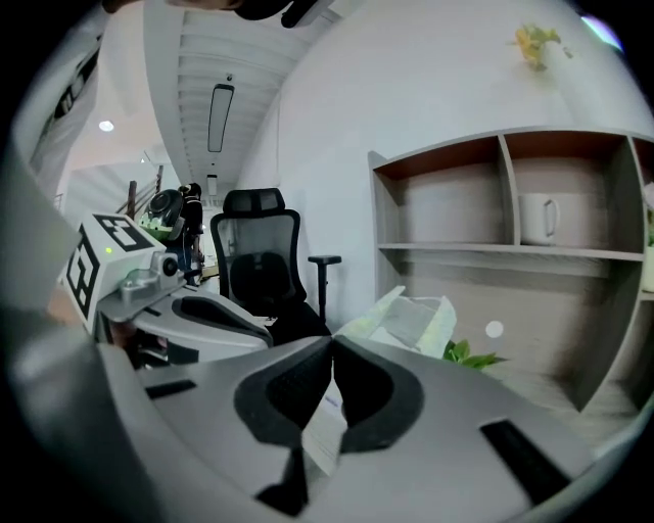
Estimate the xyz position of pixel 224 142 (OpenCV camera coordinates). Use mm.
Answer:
(-1772, -1952, 1889)

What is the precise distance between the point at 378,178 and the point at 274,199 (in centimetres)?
68.2

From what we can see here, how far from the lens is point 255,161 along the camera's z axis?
1765 millimetres

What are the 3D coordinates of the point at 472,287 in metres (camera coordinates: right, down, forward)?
(0.371, 0.074, 0.315)

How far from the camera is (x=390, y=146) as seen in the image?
44.5 cm

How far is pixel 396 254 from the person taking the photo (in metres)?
0.465

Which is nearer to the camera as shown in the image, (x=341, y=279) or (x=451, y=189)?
(x=451, y=189)

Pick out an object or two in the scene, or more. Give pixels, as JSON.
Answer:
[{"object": "shelf", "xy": [492, 249]}]

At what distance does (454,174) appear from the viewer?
318 millimetres

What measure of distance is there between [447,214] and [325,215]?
0.547 meters

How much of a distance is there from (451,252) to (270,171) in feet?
5.244

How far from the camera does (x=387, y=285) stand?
0.438m

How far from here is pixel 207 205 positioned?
3.907m

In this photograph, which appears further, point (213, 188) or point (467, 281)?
point (213, 188)

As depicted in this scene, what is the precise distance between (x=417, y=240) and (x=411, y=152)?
0.250 m

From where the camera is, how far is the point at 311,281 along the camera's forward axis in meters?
0.946

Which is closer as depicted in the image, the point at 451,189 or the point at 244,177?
the point at 451,189

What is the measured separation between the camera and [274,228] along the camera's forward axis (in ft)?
2.905
